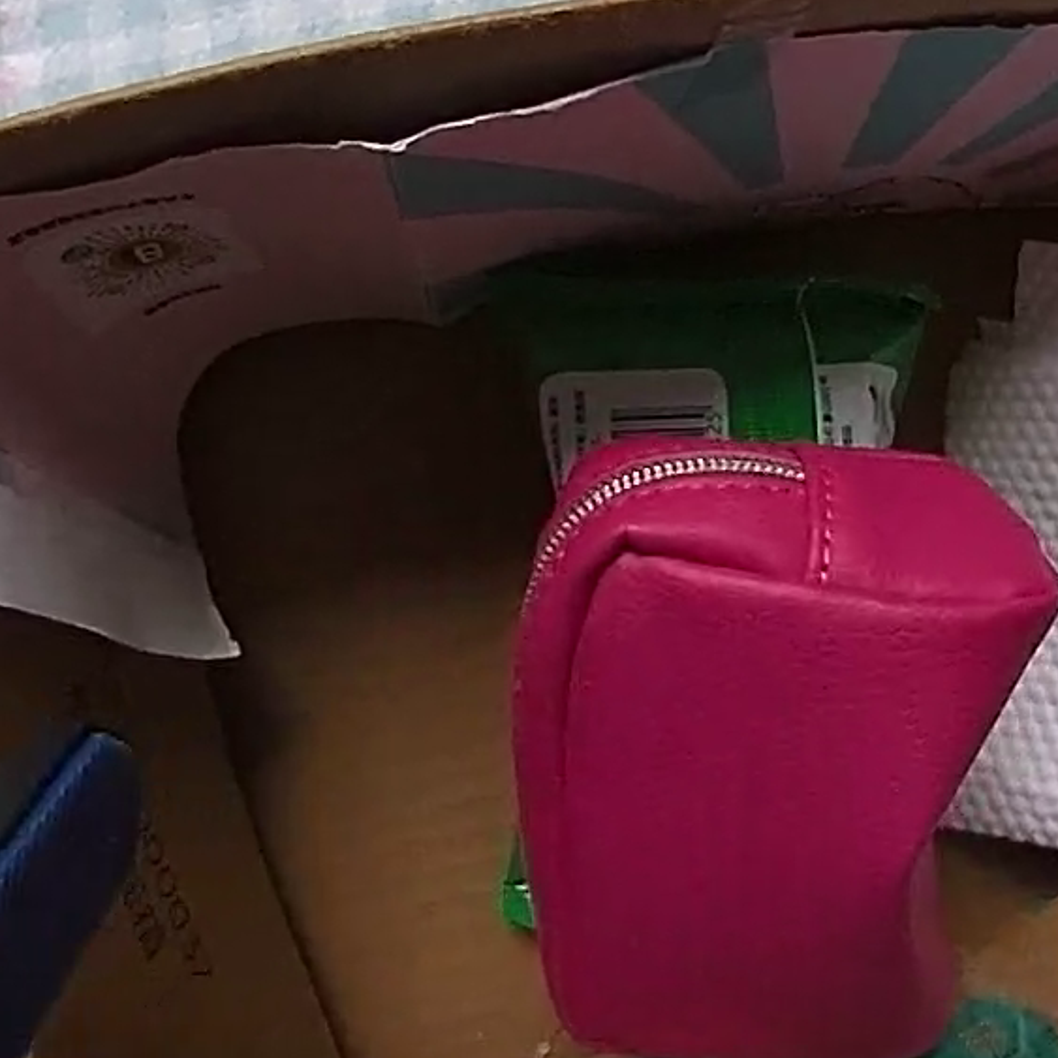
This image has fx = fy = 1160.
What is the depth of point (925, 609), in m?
0.14
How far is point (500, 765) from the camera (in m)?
0.20
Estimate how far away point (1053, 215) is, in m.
0.22
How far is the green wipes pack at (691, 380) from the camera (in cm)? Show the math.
Actual size ≈ 6.2 cm
Opposite edges: (533, 378), (907, 385)
Size in pixels = √((907 - 533)² + (385 - 378)²) = 374 px
Distance = focal length × actual size / size in pixels = 1160 × 6.2 / 374 = 19.2 cm
